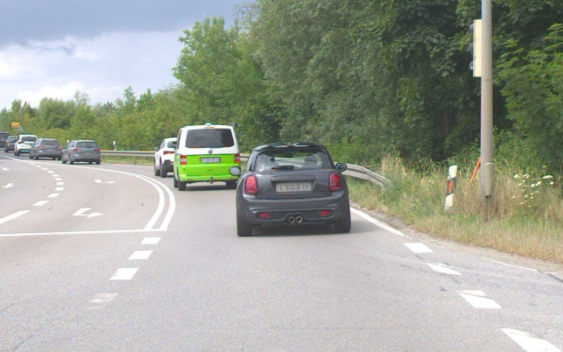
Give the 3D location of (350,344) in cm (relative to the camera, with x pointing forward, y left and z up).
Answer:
(1183, -51, -124)

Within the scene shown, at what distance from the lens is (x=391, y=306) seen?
47.5 feet

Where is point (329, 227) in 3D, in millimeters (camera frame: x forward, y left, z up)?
(25483, -769, -830)

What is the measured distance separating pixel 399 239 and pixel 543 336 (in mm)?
10356

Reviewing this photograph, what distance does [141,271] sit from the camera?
18.1m

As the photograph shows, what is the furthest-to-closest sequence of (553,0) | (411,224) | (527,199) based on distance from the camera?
1. (553,0)
2. (411,224)
3. (527,199)

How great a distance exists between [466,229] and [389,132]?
28.3 meters

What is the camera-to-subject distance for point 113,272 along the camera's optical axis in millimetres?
18036

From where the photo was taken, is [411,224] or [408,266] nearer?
[408,266]

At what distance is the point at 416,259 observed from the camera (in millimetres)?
19043

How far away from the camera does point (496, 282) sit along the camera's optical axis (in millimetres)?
16560

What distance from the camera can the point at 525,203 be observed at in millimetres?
23072

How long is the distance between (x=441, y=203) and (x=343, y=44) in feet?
71.9

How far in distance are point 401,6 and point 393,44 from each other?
608 centimetres

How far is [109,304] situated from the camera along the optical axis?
48.2 ft

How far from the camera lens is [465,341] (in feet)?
39.3

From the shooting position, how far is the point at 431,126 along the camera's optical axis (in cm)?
4530

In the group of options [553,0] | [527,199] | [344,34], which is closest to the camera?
[527,199]

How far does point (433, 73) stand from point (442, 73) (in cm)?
220

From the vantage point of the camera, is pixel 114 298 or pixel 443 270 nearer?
pixel 114 298

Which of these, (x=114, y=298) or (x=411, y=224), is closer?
(x=114, y=298)

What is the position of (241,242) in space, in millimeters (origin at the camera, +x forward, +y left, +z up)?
(22955, 574, -957)

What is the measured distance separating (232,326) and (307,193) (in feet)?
33.8
